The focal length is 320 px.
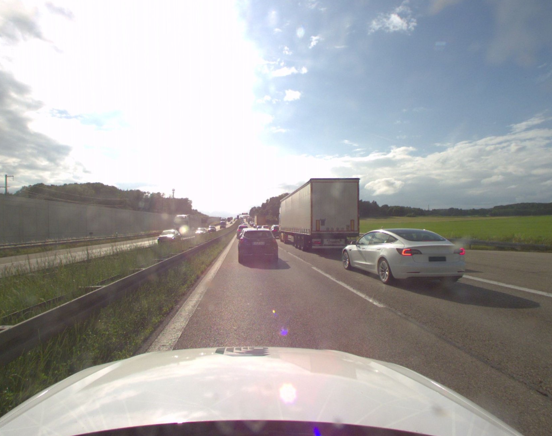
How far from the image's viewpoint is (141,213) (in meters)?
75.9

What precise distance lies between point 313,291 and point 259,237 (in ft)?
20.7

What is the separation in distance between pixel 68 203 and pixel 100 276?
46.5 meters

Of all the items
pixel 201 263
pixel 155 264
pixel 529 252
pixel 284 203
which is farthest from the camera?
pixel 284 203

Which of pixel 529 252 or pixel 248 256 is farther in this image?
pixel 529 252

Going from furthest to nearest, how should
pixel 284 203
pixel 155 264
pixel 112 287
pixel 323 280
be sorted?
1. pixel 284 203
2. pixel 323 280
3. pixel 155 264
4. pixel 112 287

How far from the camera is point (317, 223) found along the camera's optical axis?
1743 centimetres

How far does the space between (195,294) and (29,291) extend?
13.1 ft

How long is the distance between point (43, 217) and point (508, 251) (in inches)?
1782

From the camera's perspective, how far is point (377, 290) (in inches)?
308

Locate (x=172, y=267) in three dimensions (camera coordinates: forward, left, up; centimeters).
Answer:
(876, 294, -136)

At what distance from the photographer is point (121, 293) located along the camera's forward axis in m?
4.91

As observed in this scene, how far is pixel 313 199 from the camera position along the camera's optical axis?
17301 millimetres

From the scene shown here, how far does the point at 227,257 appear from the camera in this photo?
53.8 feet

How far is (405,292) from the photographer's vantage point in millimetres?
7797

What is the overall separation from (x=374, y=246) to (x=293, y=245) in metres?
16.1

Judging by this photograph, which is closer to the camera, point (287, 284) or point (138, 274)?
point (138, 274)

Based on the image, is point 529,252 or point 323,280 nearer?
point 323,280

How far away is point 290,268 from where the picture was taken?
1176 cm

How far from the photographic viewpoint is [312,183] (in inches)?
693

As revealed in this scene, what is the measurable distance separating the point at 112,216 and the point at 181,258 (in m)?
56.0

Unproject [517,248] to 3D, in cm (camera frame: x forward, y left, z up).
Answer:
(2076, -1388, -176)

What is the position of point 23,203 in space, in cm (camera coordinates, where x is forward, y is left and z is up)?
(3350, 2865, 162)
